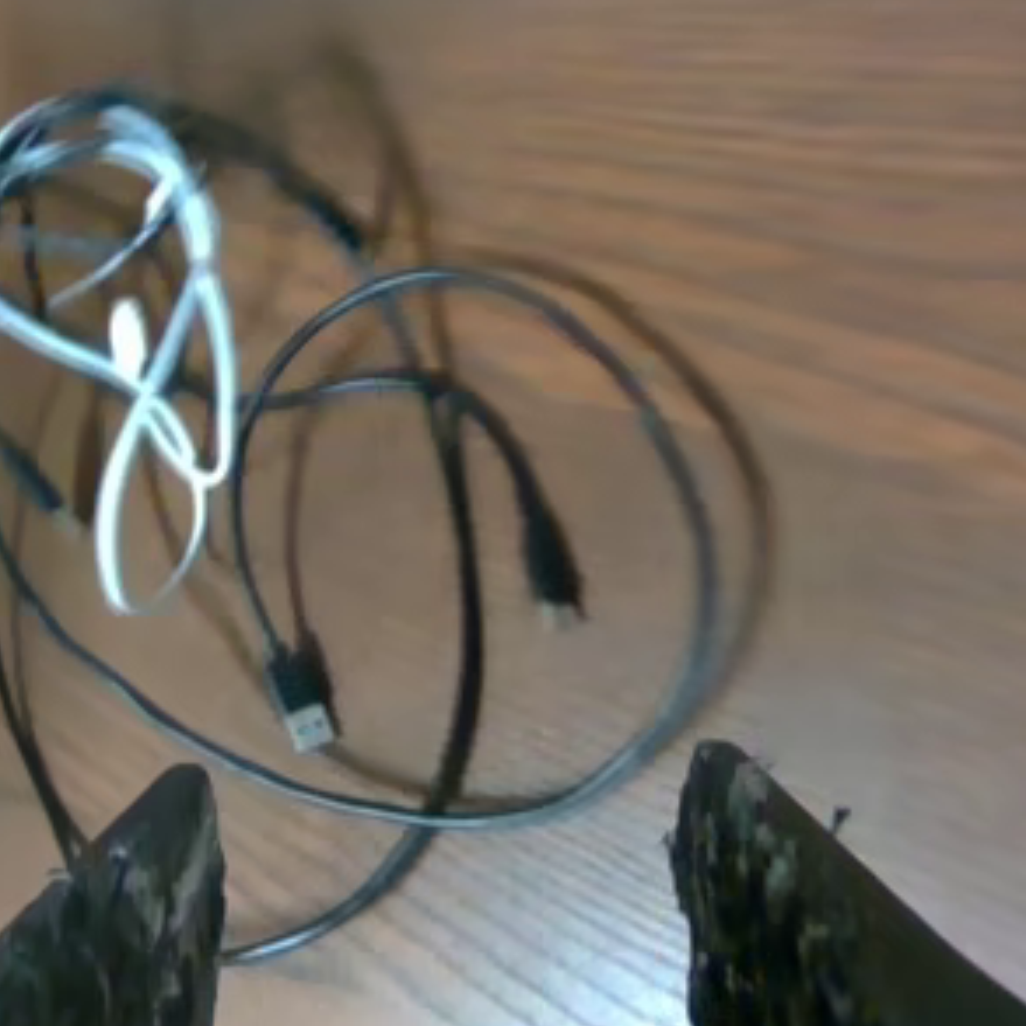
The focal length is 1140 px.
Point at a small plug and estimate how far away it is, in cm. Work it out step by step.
Position in the image: (295, 667)
Opposite edges: (291, 650), (316, 752)
Size in the image = √((316 − 291)² + (752 − 650)²) = 105 px
Real size ≈ 3.3 cm
Depth = focal length × real size / size in the image = 1140 × 3.3 / 105 = 35.8 cm
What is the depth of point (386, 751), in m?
0.340
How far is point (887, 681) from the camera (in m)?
0.269
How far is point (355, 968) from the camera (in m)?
0.328
